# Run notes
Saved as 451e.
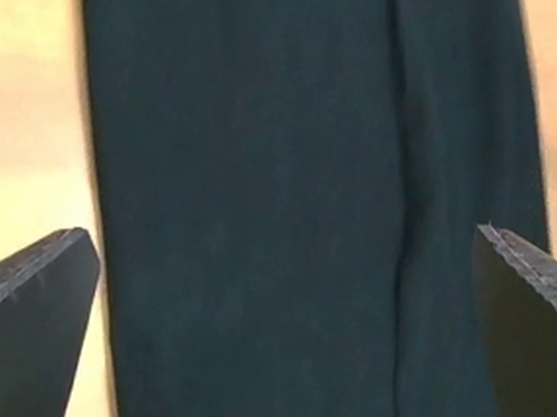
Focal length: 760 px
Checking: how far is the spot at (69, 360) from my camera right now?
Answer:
In this image, the depth of the spot at (69, 360) is roughly 4.3 inches.
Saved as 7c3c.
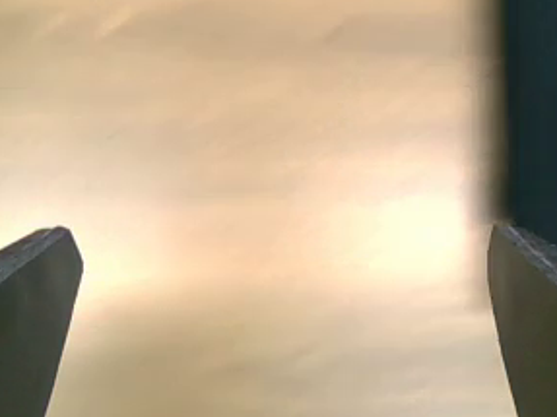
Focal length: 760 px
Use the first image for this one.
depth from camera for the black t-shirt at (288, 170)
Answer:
The black t-shirt at (288, 170) sits 14.0 inches from the camera.
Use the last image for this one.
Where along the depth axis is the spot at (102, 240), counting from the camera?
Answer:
The range from the camera to the spot at (102, 240) is 12.2 inches.
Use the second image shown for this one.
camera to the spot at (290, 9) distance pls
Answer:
From where the picture was taken, the spot at (290, 9) is about 13.1 inches away.
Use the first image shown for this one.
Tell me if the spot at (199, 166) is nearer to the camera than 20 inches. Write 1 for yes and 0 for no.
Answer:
1
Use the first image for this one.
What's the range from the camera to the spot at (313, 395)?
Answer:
Seen from the camera, the spot at (313, 395) lies at a depth of 14.1 inches.
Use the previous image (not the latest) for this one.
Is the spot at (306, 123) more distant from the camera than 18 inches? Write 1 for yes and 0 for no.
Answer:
0
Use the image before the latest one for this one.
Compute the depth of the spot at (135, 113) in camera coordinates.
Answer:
The spot at (135, 113) has a depth from the camera of 12.7 inches.
